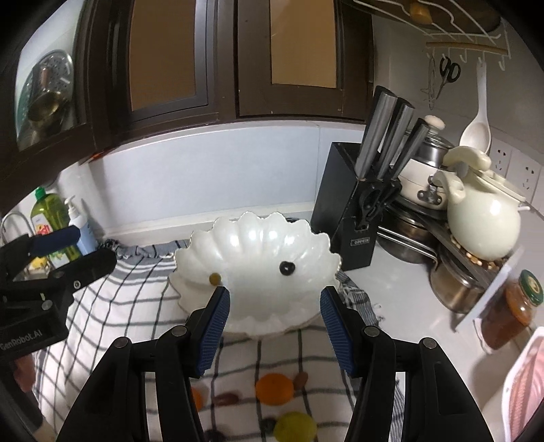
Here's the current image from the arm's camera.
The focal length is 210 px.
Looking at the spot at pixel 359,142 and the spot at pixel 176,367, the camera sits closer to the spot at pixel 176,367.
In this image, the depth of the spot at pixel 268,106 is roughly 423 mm.
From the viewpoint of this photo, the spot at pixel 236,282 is 373 mm away.
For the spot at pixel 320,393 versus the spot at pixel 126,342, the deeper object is the spot at pixel 320,393.
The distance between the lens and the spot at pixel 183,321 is 306 mm.
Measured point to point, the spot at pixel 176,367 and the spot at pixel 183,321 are 297 mm apart.
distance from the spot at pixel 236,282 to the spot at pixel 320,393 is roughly 241 mm
